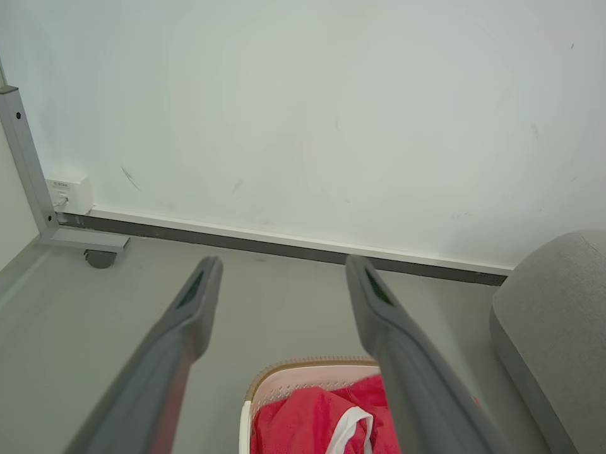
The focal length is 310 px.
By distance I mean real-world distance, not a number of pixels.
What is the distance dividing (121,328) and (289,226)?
17.78 inches

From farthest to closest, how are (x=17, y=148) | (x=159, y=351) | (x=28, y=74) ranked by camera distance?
(x=28, y=74)
(x=17, y=148)
(x=159, y=351)

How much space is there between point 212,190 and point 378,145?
1.318ft

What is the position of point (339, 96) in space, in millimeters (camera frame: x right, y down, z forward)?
(74, -266, 646)

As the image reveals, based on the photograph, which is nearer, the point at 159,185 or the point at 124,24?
the point at 124,24

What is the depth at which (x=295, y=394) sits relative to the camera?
17.04 inches

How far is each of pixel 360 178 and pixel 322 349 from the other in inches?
15.61

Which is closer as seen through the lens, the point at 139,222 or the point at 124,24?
the point at 124,24

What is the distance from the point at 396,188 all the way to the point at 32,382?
82.2 cm

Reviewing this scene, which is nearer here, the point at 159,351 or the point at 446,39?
the point at 159,351

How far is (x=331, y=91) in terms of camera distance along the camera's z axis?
640mm

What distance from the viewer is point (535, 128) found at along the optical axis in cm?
69.3

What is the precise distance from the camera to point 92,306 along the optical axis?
1.949 feet

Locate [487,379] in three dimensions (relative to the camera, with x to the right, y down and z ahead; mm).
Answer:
(391, 327, 660)

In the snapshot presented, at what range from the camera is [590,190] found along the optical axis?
2.554ft

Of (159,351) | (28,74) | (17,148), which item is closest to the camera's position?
(159,351)

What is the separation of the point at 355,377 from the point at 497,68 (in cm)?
63.7

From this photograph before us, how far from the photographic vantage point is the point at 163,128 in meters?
0.661

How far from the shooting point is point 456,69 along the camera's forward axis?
0.626 m

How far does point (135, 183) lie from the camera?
72.7 cm

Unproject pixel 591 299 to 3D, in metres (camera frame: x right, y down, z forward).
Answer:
(0.449, 0.113, 0.491)

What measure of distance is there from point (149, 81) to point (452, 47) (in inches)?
23.49

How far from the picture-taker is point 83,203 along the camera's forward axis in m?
0.708
